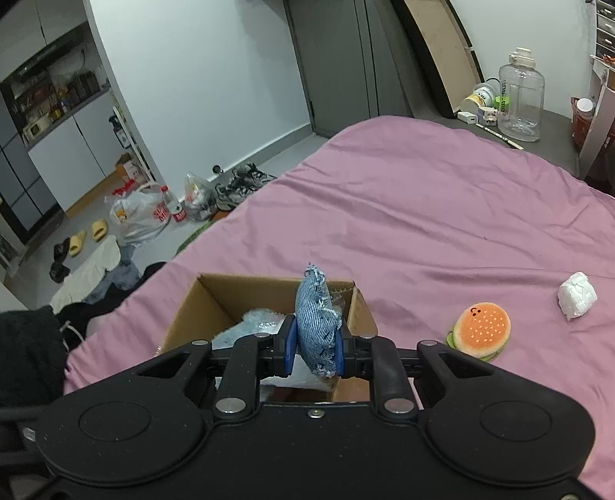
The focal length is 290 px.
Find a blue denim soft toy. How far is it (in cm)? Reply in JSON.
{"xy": [315, 312], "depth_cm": 12.3}
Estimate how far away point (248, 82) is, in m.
1.165
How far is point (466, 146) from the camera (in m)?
0.425
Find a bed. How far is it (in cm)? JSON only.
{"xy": [423, 200], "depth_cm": 36.1}
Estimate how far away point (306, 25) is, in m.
1.062
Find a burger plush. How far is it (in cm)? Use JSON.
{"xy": [481, 331], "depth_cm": 20.1}
